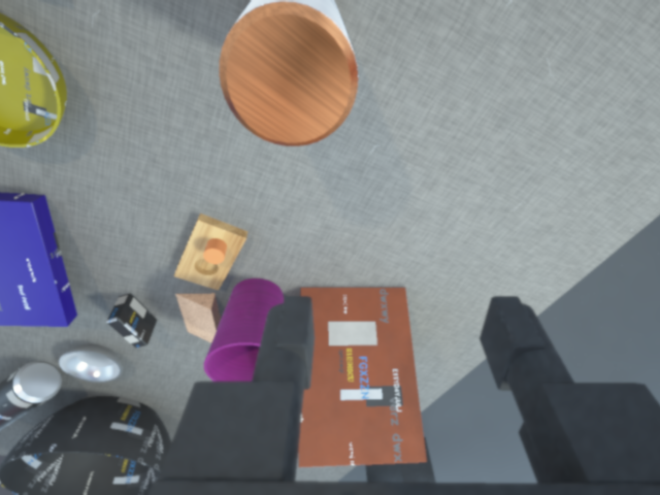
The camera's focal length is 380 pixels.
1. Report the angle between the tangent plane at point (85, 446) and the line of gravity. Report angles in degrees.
3
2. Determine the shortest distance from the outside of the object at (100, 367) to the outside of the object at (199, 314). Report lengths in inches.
3.9
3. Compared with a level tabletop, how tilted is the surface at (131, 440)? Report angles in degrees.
79
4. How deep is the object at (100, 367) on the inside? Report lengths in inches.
0.6
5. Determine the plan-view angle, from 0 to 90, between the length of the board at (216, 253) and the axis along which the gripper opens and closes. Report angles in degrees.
59
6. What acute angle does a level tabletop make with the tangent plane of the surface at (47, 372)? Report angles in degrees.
90
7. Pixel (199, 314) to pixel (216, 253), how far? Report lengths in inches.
4.4
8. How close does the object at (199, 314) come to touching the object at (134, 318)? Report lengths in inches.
1.2
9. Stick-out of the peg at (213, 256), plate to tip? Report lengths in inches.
0.6
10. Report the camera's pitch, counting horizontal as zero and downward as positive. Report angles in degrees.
50
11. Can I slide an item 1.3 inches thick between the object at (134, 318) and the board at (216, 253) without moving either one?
Yep.
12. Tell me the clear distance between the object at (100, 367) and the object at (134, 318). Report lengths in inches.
2.7
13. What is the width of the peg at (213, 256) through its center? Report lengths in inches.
0.8
